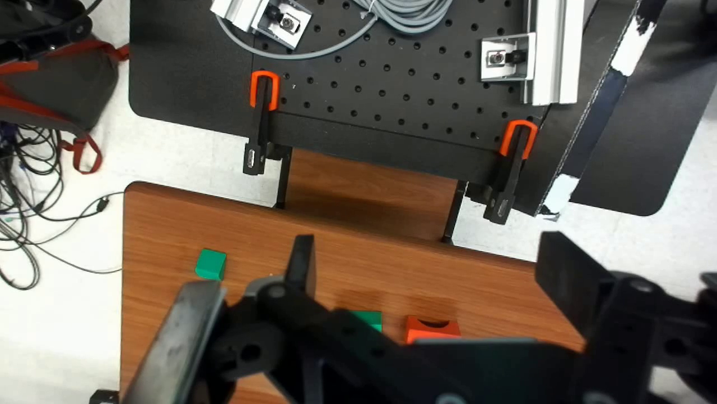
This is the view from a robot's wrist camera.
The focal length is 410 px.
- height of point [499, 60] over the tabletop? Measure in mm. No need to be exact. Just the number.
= 16
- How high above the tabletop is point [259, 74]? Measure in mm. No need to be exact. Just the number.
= 17
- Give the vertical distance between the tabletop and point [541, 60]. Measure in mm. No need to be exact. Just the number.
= 36
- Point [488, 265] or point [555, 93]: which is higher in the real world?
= point [555, 93]
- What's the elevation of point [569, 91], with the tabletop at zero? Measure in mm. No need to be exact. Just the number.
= 41
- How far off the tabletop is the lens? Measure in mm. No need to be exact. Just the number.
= 451
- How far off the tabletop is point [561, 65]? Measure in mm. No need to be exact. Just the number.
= 42
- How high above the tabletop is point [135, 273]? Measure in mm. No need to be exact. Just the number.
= 0
